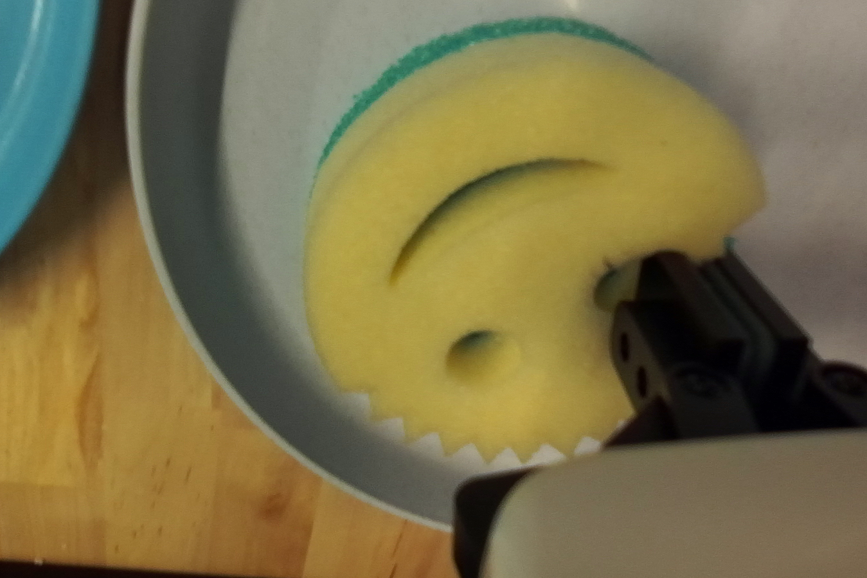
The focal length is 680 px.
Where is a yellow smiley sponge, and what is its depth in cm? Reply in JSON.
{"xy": [533, 163], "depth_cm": 13.9}
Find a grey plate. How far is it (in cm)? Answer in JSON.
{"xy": [862, 62], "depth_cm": 16.4}
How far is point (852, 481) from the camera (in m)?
0.073
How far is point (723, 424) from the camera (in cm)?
10.1
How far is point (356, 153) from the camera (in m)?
0.134
